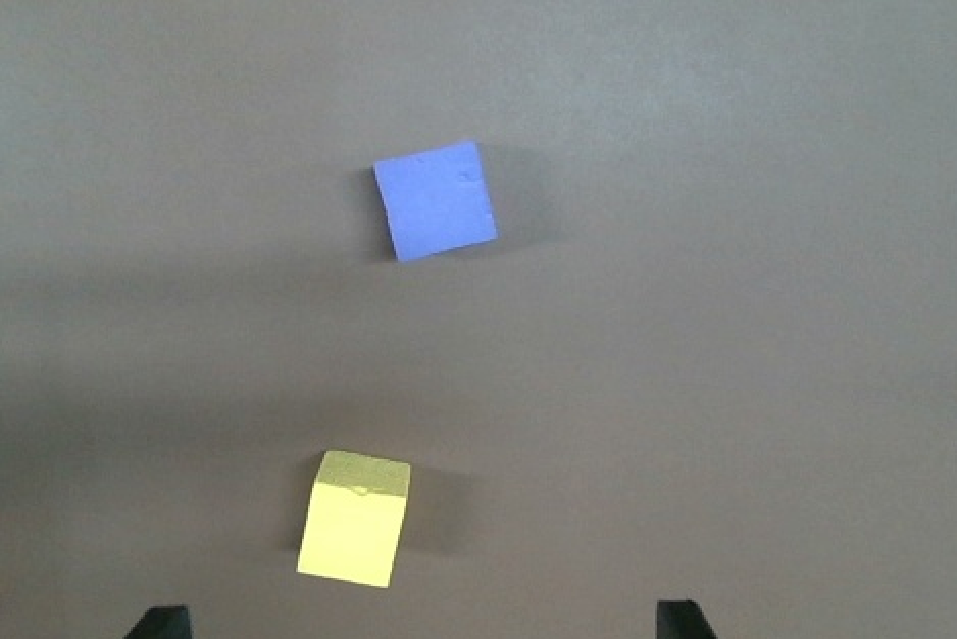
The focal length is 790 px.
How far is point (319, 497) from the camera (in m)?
0.487
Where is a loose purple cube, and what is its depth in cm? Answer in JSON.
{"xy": [435, 201], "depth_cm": 45.3}
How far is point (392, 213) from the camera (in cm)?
45.3
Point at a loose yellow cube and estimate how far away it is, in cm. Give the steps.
Pixel: (354, 521)
Edge pixels: (343, 579), (366, 455)
Apparent size = sqrt((366 - 343)^2 + (579 - 455)^2) = 126 px
Real size: about 8.1 cm
Depth = focal length * real size / apparent size = 790 * 8.1 / 126 = 50.8 cm
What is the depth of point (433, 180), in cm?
45.0
